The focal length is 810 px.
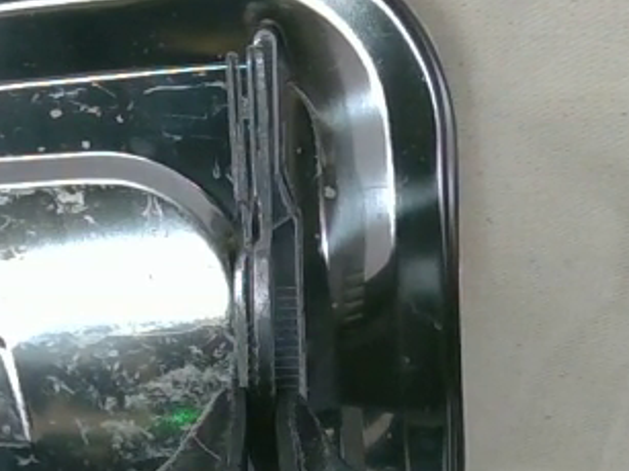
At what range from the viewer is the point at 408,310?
13.7 centimetres

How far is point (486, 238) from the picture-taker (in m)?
0.136

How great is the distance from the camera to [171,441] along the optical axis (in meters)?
0.154

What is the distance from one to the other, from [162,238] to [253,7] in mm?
42

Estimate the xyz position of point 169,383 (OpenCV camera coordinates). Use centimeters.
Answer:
(-2.8, 2.8, 15.0)

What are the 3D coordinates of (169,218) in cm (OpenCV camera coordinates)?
(-2.5, -0.3, 14.0)

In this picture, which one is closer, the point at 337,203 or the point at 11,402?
the point at 337,203

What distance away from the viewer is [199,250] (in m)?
0.141

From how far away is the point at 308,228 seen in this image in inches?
5.35

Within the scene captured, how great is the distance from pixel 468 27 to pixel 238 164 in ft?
0.136

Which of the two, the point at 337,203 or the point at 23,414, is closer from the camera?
the point at 337,203

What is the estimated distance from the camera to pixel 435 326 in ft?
0.450

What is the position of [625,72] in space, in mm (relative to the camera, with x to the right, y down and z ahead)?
(47, -24, 126)

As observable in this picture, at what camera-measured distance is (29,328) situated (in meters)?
0.151

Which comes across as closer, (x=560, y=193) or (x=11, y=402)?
(x=560, y=193)

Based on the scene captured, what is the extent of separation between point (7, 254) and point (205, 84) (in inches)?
1.97

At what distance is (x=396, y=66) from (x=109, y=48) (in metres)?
0.046

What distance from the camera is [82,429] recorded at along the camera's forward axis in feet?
0.513

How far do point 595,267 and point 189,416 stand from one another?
78 millimetres

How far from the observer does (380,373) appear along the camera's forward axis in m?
0.141
